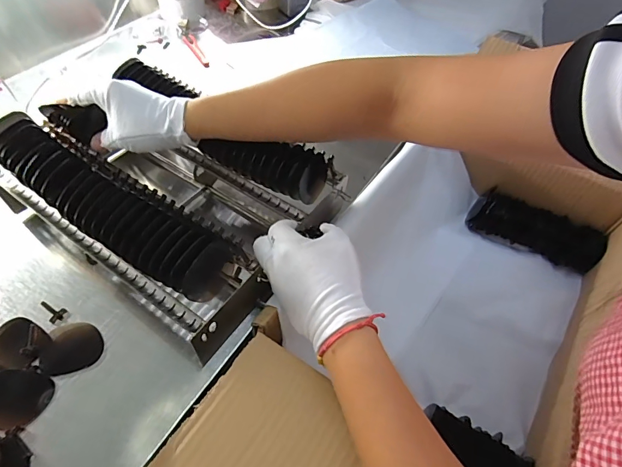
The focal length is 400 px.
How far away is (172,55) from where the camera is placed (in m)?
0.73

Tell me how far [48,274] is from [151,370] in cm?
16.8

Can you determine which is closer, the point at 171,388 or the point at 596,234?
the point at 171,388

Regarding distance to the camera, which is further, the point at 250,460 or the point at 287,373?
the point at 287,373

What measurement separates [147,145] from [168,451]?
0.28 metres

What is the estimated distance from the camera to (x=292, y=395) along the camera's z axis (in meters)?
0.33

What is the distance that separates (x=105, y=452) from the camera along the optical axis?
32.7cm

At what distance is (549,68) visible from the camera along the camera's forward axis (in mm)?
257

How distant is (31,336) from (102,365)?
0.256ft

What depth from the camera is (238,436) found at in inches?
12.17

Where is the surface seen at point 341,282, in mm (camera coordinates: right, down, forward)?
(25, 39, 315)

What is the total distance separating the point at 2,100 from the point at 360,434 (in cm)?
69.5

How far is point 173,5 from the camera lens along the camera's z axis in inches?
30.47

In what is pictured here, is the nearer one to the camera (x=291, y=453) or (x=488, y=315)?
(x=291, y=453)

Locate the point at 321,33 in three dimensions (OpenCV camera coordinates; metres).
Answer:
(0.021, -0.397, 0.785)

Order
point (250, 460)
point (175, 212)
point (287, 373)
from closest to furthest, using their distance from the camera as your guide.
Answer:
1. point (250, 460)
2. point (287, 373)
3. point (175, 212)

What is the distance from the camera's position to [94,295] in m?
0.41

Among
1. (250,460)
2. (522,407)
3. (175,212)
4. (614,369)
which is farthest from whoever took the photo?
(522,407)

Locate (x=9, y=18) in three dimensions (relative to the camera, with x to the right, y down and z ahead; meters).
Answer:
(-0.491, -0.350, 0.643)

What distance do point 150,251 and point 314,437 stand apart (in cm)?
20.5

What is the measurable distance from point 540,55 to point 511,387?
13.99 inches

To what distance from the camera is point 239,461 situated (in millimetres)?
301

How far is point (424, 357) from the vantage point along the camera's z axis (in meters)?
0.46
